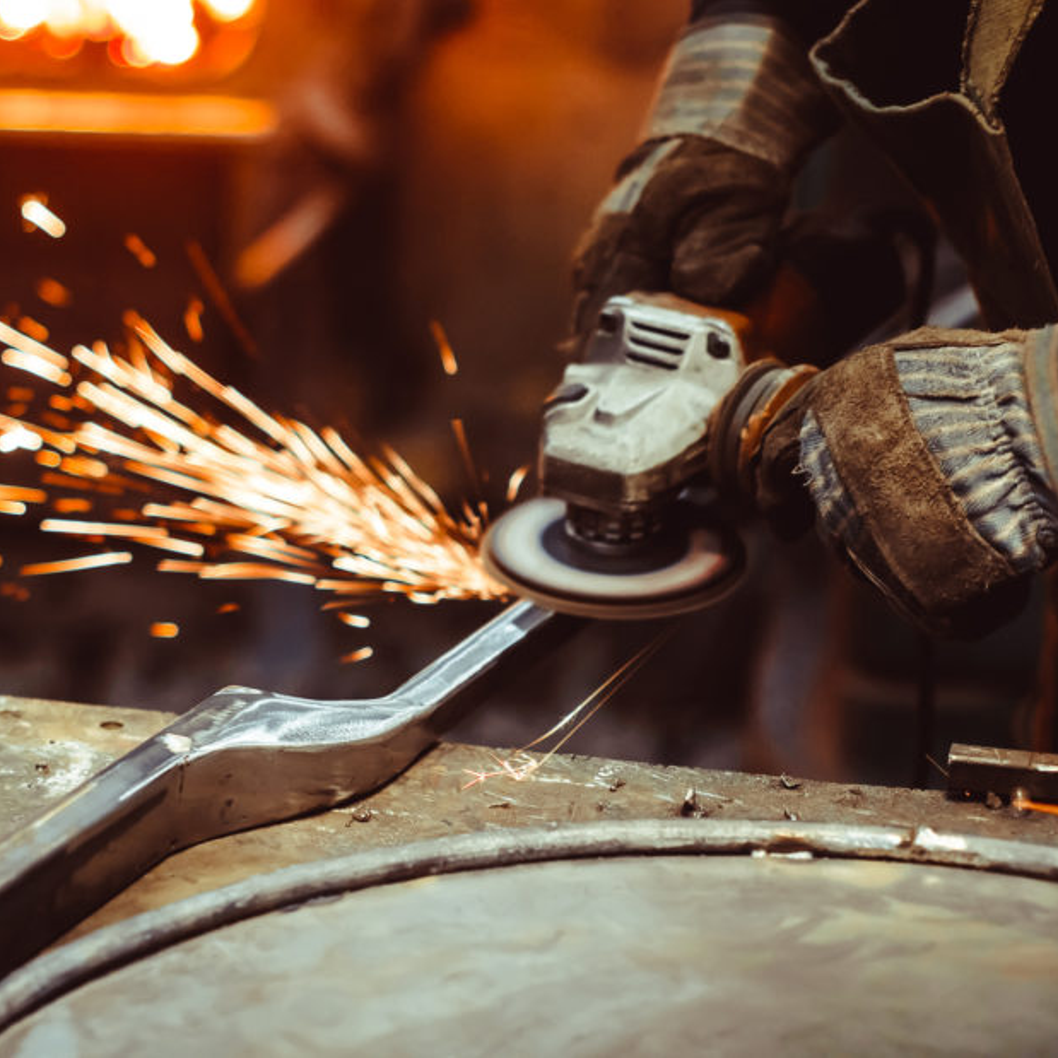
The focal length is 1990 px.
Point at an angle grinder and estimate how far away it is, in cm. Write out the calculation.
Position in the image: (634, 465)
Endpoints: (580, 612), (701, 308)
Apparent span = √((701 - 580)² + (612 - 308)²) = 327 px
Real span ≈ 16.4 cm
Distance = focal length × real span / apparent span = 1990 × 16.4 / 327 = 99.8 cm
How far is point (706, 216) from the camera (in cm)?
105.6
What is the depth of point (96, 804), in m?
0.768
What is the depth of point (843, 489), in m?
0.887
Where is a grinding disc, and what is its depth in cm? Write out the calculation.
Position in the image: (611, 575)
Endpoints: (481, 554), (737, 578)
Apparent span = √((737 - 481)² + (578 - 554)²) = 257 px
Real span ≈ 13.1 cm
Distance = focal length × real span / apparent span = 1990 × 13.1 / 257 = 101.4 cm
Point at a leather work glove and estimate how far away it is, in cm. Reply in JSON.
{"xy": [999, 453], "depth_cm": 85.2}
